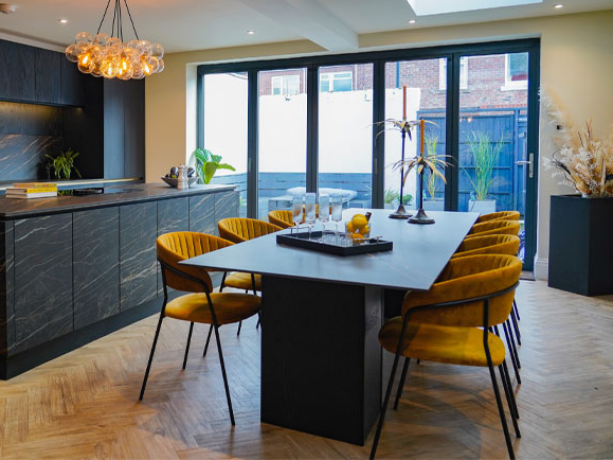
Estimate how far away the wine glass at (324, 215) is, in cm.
284.0
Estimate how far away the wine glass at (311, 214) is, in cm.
289.8
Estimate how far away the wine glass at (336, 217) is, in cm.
284.2
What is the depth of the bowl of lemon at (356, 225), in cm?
287.7
